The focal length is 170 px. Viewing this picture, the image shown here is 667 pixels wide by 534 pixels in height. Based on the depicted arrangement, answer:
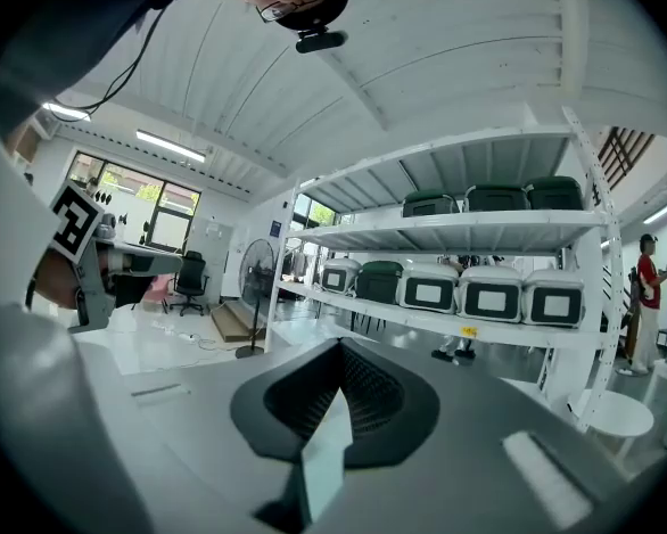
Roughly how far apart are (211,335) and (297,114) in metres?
3.163

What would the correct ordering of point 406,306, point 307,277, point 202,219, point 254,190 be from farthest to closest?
point 307,277, point 254,190, point 202,219, point 406,306

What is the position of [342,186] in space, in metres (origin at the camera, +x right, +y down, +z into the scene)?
(0.064, -0.649, 1.276)

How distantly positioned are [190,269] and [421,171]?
13.066ft

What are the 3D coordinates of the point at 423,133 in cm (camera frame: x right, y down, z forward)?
(86.6, -128.4, 123.8)

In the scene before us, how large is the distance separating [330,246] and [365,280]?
2.552 ft

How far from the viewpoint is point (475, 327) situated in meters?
0.478

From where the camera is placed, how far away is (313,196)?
5.086ft

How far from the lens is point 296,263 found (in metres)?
5.356

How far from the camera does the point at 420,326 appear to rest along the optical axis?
61.5 cm

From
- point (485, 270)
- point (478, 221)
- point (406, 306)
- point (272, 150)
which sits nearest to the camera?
point (478, 221)

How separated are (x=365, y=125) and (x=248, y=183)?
3120 mm

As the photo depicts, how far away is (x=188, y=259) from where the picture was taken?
9.318ft

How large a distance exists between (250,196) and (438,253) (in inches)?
178.76

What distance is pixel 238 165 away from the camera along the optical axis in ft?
9.187

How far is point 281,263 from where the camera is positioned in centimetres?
146.2

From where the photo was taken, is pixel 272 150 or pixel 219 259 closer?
pixel 272 150

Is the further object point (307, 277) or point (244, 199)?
point (307, 277)

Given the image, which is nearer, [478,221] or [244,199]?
[478,221]

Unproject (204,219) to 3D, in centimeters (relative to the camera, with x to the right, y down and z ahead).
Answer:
(-283.7, -99.6, 316.7)

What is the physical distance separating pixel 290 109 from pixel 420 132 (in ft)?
4.800

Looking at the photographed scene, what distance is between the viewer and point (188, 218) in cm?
331.4

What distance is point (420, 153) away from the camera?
0.707 meters
